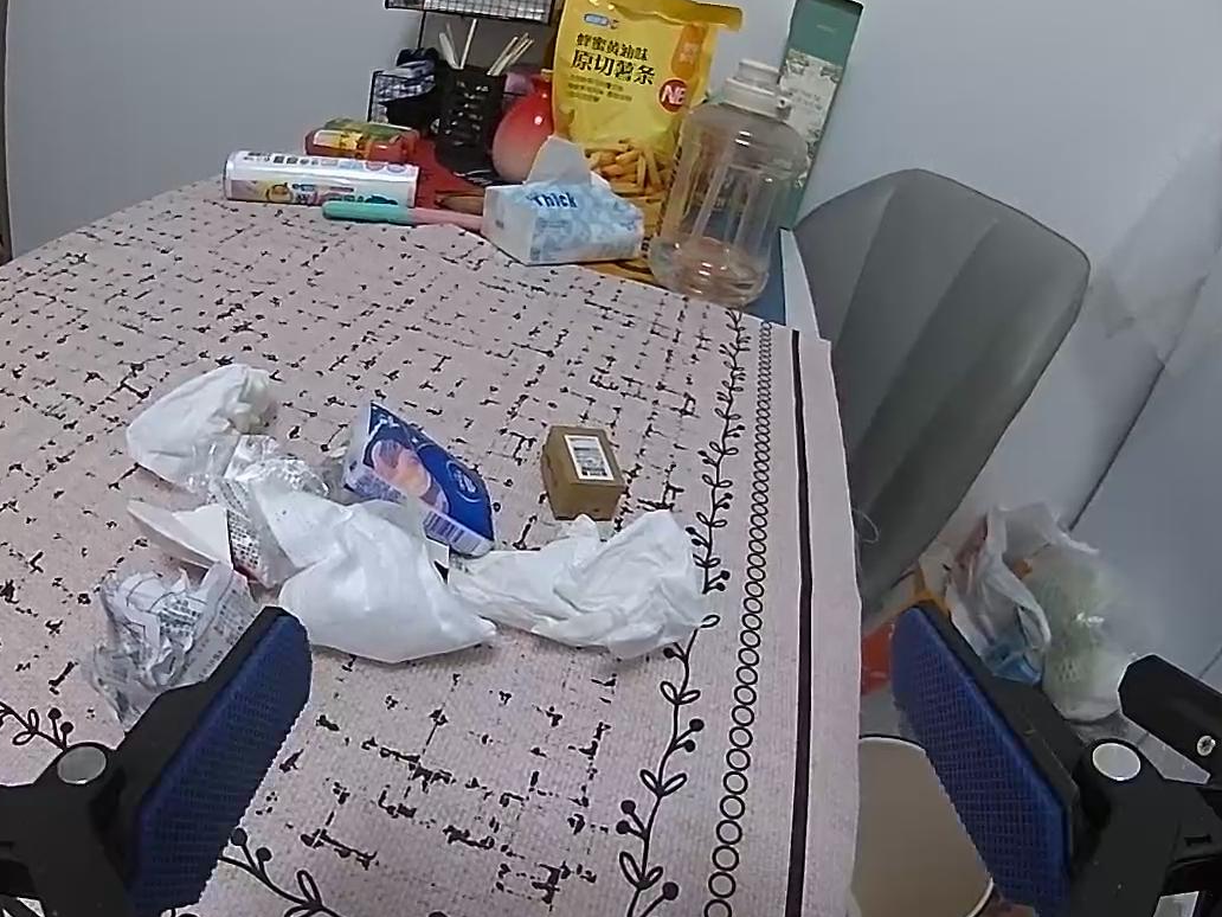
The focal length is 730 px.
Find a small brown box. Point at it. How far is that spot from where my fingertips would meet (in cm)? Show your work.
Where the fingertips would meet: at (592, 602), depth ≈ 13.1 cm
Small brown box: at (586, 480), depth ≈ 36.2 cm
Forward = object depth - fingertip depth = 36.2 - 13.1 = 23.1 cm
Right of the fingertips ≈ -0.3 cm
Down from the fingertips ≈ -0.1 cm
Distance = √(forward² + right² + down²) = √(23.1² + (-0.3)² + (-0.1)²) = 23.1 cm
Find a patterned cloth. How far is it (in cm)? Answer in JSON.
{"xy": [527, 897], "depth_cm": 20.3}
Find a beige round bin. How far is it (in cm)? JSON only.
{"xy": [923, 882], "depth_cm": 61.7}
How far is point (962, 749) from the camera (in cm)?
8.8
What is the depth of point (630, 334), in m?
0.578
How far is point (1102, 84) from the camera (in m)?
0.838
